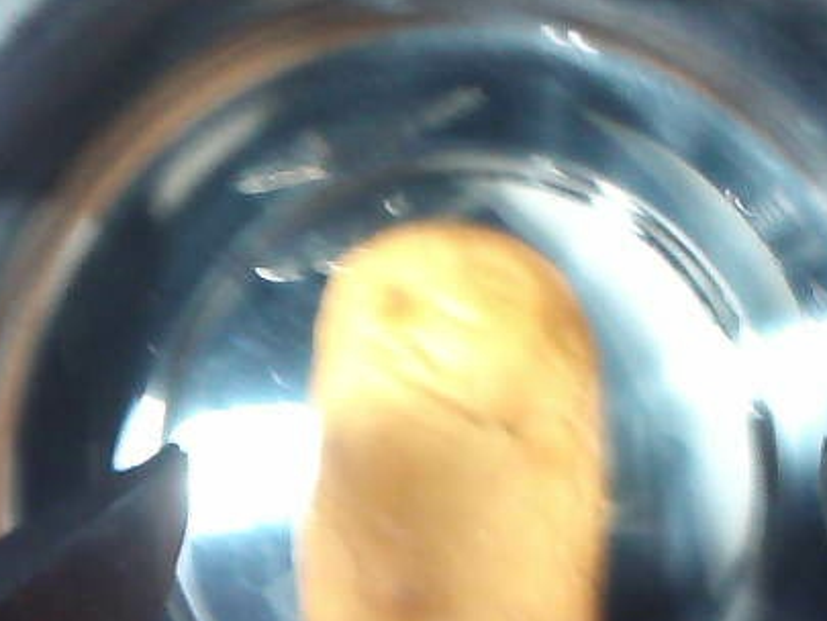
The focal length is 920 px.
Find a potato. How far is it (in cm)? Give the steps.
Position in the image: (456, 528)
Endpoints: (319, 481), (605, 481)
Span in the image = 605 − 319 = 286 px
True span ≈ 4.5 cm
Distance from the camera = focal length × true span ÷ span in the image = 920 × 4.5 ÷ 286 = 14.5 cm
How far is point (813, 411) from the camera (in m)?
0.192
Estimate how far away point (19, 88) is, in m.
0.151
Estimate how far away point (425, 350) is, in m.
0.144
